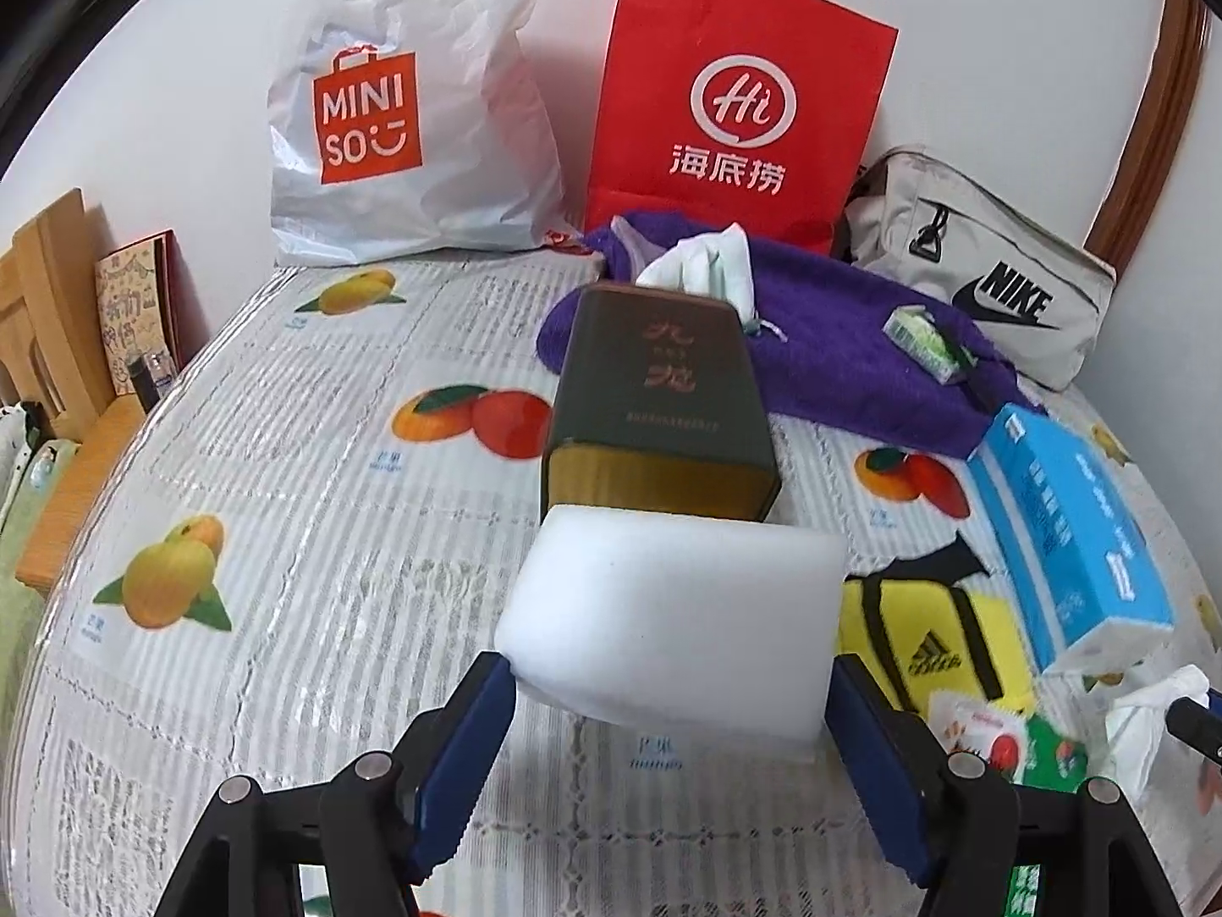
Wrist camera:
Question: Find the true width of the white foam block at (641, 619). I need it in inches. Answer in JSON.
Answer: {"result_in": 2.0}

Question: Give the depth of the red paper bag at (740, 91) relative to the camera. I need it in inches. Answer in JSON.
Answer: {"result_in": 11.9}

Question: I'd like to know which is nearer the camera: the purple towel at (834, 371) or the white foam block at (641, 619). Answer in JSON.
Answer: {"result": "white foam block"}

Question: what is distance of the grey Nike pouch at (928, 229) to the camera
I need it in inches. Answer in JSON.
Answer: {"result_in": 15.6}

